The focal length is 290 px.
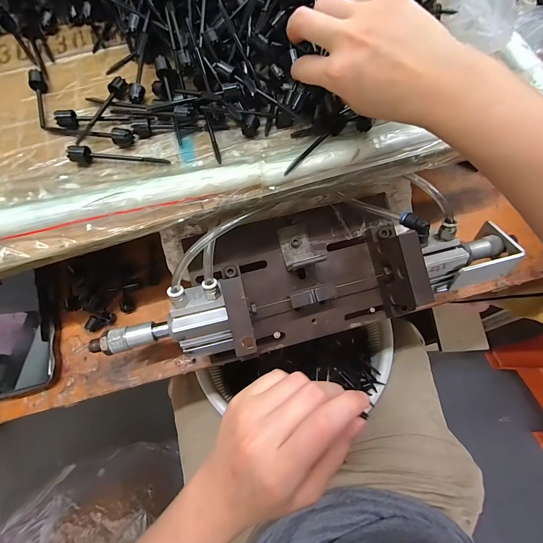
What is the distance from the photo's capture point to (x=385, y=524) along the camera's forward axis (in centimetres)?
32.8

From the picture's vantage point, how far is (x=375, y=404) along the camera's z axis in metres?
0.488

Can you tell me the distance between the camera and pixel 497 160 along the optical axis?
0.656 feet

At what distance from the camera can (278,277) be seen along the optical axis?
341 mm

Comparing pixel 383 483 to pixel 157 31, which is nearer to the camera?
pixel 157 31

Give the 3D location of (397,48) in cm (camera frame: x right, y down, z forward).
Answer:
(8.5, -15.0, 19.7)

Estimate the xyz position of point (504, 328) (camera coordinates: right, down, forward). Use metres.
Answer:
(0.868, 0.214, 1.100)

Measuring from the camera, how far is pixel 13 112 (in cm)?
29.3

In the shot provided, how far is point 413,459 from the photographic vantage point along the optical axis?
1.372 feet

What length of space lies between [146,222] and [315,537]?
0.378m

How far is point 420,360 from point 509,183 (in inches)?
17.35

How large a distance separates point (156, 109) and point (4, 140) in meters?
0.150

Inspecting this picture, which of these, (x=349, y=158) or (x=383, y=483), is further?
(x=383, y=483)

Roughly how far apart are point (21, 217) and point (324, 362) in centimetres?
44.3

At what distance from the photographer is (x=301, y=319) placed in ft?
1.124

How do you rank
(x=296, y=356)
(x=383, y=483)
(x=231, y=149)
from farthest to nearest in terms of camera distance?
1. (x=296, y=356)
2. (x=383, y=483)
3. (x=231, y=149)

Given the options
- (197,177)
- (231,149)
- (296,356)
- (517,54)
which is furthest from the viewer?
(296,356)

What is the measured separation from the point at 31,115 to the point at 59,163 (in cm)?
7.2

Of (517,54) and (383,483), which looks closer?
(517,54)

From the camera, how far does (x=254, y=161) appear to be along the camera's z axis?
0.856ft

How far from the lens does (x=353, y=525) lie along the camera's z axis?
0.331m

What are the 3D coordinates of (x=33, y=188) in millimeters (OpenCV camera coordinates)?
(-210, -74, 259)

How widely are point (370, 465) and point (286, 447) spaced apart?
34.1 cm
